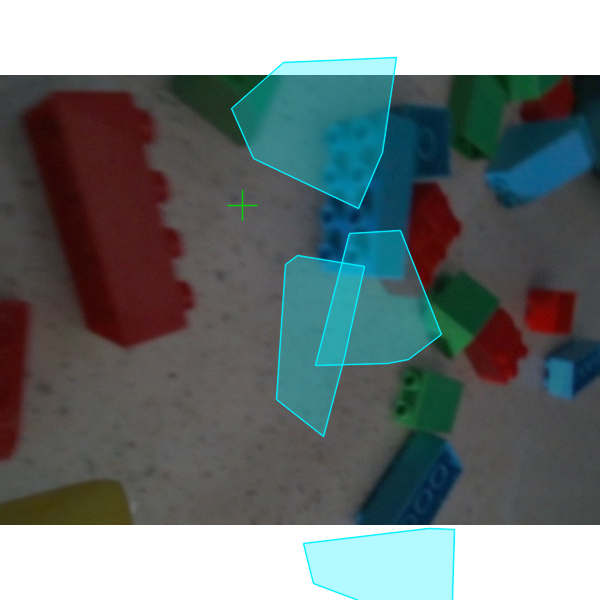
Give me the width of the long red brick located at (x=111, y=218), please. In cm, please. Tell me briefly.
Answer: Probably around 3.3 cm.
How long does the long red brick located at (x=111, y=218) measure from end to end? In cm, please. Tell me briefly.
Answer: Around 6.2 cm long.
